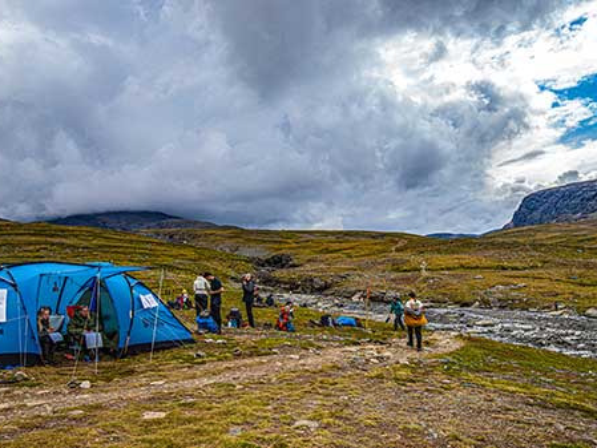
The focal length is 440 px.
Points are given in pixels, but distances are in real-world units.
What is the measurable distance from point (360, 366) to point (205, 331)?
32.4 ft

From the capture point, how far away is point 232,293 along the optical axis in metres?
50.3

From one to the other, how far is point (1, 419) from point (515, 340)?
31230 mm

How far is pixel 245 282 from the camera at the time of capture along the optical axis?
2600 cm

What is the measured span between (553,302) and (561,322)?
10.1m

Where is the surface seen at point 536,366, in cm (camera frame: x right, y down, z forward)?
(1105, 665, 2137)

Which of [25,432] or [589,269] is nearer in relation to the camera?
[25,432]

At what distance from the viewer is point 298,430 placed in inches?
379

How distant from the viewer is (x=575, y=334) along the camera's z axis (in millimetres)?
34107

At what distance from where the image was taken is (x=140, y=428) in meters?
9.24

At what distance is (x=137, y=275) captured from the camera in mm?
57695

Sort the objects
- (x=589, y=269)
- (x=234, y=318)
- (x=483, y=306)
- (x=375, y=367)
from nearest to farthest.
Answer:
(x=375, y=367) < (x=234, y=318) < (x=483, y=306) < (x=589, y=269)

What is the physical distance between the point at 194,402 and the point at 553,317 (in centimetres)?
4125

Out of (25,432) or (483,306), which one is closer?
(25,432)

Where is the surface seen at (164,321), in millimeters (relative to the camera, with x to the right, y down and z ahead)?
(-6102, 4414, 19824)

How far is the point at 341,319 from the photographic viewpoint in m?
31.5

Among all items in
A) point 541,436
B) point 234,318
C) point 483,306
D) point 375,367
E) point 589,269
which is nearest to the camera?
point 541,436

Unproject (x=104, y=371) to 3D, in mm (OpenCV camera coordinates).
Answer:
(-6896, 5248, 15397)

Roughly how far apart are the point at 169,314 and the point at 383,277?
57.2 meters

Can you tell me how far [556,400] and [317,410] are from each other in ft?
26.0

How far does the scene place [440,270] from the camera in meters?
77.3

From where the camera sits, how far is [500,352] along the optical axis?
948 inches

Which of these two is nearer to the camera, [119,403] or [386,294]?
[119,403]
